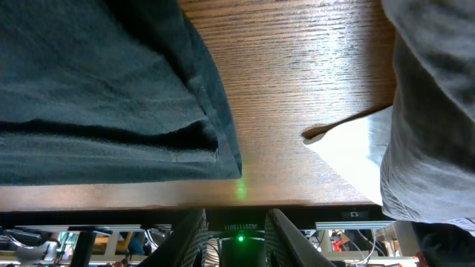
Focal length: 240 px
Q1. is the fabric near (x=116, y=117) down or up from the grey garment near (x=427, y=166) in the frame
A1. up

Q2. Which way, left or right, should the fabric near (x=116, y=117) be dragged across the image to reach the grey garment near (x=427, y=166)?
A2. right

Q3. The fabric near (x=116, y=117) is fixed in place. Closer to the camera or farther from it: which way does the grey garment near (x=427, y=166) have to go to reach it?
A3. farther

